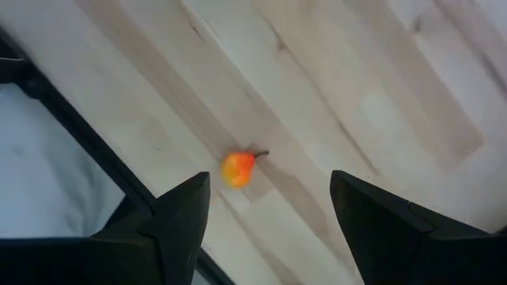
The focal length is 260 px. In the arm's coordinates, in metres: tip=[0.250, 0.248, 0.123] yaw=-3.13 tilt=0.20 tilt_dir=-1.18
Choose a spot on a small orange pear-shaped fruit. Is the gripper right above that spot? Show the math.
Small orange pear-shaped fruit: pixel (238, 168)
Spot straight below the gripper: (275, 136)
Offset right in the image ≈ -0.030 m
Offset up in the image ≈ -0.024 m
Image right, in the arm's axes = (cos(yaw), sin(yaw)) = (cos(-3.13), sin(-3.13)) = (-1.000, -0.012)
Image up, in the arm's axes = (-sin(yaw), cos(yaw)) = (0.012, -1.000)
Move = offset right · image right + offset up · image up = -0.030 · (-1.000, -0.012) + (-0.024) · (0.012, -1.000) = (0.030, 0.024) m
Goal = tip + move = (0.250, 0.248) + (0.030, 0.024) = (0.280, 0.272) m
Length of the move = √(0.030² + 0.024²) = 0.038 m
Lined up (within 0.02 m)? 0.038 ≥ 0.02, so no
